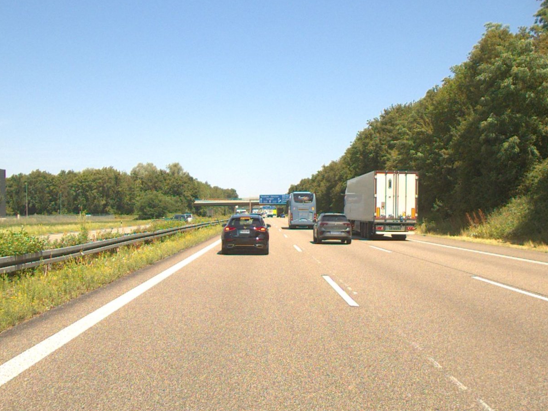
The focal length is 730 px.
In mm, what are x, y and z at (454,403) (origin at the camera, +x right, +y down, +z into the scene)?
(1489, 1561, 6037)

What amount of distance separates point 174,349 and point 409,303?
5825 millimetres

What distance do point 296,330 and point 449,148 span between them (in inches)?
2083

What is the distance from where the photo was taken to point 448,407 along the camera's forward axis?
19.5ft

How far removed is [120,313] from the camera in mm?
11132

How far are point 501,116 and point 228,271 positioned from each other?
38298mm

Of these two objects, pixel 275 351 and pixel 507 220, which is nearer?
pixel 275 351

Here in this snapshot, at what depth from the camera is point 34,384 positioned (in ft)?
21.6

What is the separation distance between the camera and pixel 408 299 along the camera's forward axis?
1350cm

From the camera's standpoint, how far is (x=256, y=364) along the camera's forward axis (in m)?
7.61

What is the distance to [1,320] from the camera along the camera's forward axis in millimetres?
9564

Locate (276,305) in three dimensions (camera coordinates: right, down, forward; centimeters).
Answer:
(4, 162, 1248)

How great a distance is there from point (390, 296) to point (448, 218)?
175ft

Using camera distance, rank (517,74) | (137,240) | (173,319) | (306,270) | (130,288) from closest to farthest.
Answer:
(173,319) → (130,288) → (306,270) → (137,240) → (517,74)

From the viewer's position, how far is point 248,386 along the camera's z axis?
655 centimetres

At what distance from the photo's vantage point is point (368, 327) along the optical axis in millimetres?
10184

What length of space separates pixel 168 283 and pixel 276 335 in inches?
281

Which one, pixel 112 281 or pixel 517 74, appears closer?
pixel 112 281

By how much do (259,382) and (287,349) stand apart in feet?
5.39

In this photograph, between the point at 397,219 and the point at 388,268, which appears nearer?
the point at 388,268

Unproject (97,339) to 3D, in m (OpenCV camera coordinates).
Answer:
(-2.18, 1.57, 8.97)

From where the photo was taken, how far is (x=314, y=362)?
7665 millimetres

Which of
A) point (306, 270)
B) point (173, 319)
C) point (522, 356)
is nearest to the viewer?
point (522, 356)
